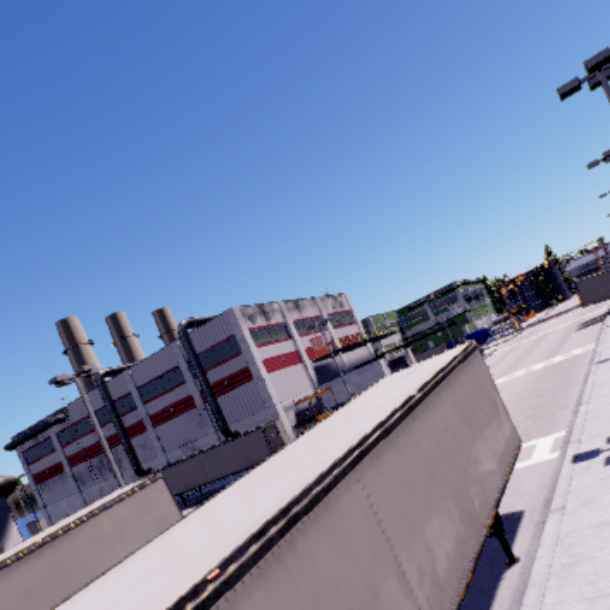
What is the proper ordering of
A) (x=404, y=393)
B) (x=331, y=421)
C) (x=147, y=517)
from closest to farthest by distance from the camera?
(x=404, y=393)
(x=331, y=421)
(x=147, y=517)

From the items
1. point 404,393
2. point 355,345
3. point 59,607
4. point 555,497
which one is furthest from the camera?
point 355,345

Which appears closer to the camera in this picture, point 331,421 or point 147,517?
point 331,421

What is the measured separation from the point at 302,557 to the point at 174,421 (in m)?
55.4

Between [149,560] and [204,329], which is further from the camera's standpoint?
[204,329]

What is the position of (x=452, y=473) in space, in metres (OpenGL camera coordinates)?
(2.52, -2.91, -8.94)

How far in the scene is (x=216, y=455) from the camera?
1781 inches

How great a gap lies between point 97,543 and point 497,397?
1239 centimetres

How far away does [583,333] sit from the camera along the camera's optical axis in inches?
1865

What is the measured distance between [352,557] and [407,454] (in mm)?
2412

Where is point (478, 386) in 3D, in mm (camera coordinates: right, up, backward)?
(3902, -1921, -12009)

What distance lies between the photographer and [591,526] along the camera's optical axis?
9.54m

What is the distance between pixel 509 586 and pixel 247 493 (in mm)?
5524

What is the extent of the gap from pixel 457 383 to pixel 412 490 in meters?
3.90

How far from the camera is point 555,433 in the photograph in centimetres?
1823

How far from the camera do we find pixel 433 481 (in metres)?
8.23

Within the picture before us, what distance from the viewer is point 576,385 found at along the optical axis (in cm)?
2526

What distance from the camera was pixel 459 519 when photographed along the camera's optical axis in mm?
8392

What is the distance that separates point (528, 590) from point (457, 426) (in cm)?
303

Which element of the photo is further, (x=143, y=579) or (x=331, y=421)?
(x=331, y=421)

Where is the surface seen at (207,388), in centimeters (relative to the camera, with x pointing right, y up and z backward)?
(-925, -851, -5306)

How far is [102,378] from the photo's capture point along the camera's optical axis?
200 ft

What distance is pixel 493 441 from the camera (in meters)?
11.3
